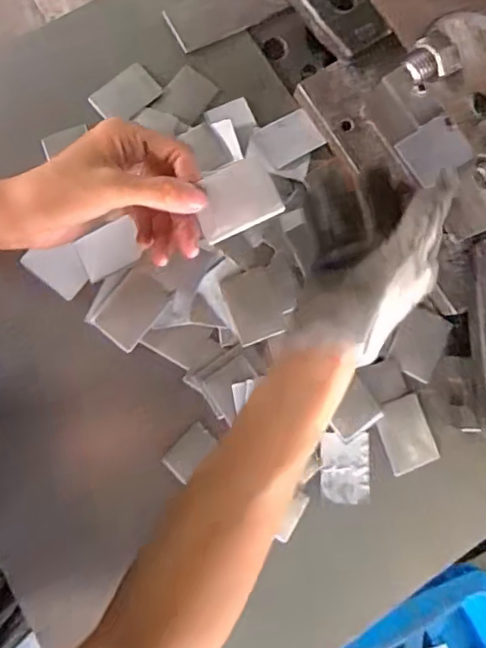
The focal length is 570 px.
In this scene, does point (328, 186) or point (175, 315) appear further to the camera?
point (175, 315)

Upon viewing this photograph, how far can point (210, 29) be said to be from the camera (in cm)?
43.1

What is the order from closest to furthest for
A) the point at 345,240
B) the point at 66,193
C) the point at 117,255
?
the point at 66,193 < the point at 345,240 < the point at 117,255

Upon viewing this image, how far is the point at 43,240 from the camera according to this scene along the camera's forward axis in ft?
1.06

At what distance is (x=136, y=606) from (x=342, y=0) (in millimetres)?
410

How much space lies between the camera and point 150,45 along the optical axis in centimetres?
42.6

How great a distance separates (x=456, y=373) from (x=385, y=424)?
0.06 meters

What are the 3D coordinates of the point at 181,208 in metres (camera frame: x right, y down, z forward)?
(-0.034, -0.064, 0.306)

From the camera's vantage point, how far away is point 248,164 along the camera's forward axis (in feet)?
1.01

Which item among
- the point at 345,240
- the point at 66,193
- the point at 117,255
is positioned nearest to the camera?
the point at 66,193

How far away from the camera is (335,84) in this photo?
410 mm

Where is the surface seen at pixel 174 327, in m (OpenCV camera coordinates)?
(-0.050, 0.000, 0.414)

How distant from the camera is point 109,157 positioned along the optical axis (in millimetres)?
302

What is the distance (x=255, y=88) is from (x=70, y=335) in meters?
0.23

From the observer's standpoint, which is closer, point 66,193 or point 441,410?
point 66,193

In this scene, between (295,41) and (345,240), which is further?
(295,41)

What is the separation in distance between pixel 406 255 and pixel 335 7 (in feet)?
0.70

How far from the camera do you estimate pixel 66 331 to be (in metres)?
0.41

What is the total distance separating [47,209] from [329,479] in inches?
10.41

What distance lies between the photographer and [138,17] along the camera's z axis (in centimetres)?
42.6

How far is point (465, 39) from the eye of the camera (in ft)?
0.69

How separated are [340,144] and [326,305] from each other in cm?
15.6

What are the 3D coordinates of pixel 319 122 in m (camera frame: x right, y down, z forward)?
(0.058, -0.152, 0.415)
